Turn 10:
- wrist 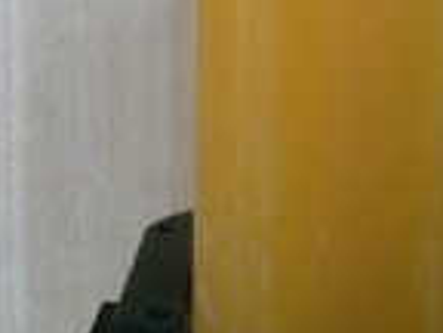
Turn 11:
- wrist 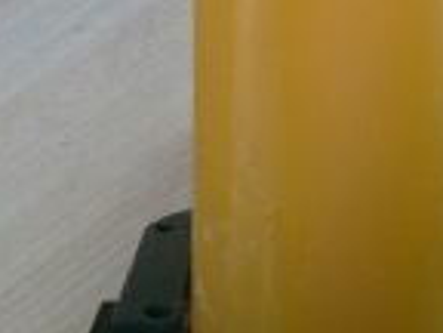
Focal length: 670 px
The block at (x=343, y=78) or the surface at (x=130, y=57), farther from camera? the surface at (x=130, y=57)
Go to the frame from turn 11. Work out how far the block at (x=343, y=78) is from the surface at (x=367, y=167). about 0.9 cm
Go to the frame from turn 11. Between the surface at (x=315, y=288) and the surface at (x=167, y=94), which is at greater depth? the surface at (x=167, y=94)
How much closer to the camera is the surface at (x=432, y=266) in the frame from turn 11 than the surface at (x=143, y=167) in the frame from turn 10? 7.0 cm
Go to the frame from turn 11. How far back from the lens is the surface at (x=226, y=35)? about 6.8 cm
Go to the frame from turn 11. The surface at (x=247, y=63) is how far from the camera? about 6.7 cm
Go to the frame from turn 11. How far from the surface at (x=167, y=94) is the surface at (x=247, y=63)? about 11.5 cm
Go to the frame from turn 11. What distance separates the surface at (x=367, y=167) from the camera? about 6.5 cm
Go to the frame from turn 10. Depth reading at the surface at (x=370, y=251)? about 6.4 cm
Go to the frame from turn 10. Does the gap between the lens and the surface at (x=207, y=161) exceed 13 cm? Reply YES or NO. NO
